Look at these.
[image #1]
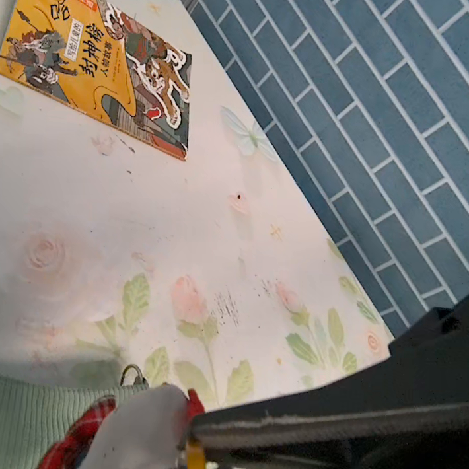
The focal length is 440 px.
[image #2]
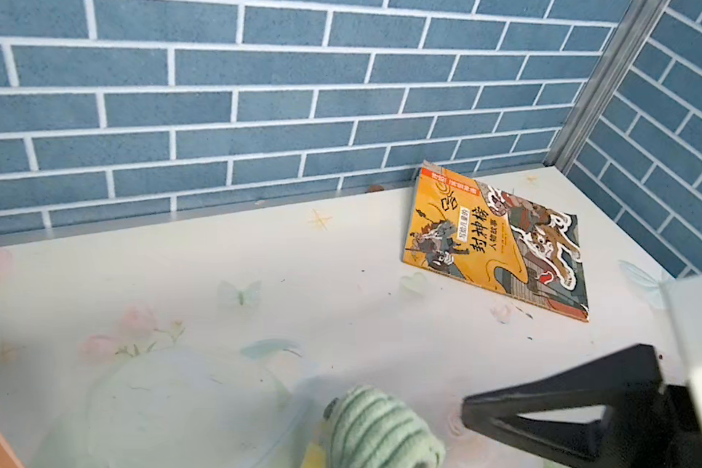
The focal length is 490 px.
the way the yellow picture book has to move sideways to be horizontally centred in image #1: right.
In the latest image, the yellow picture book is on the right.
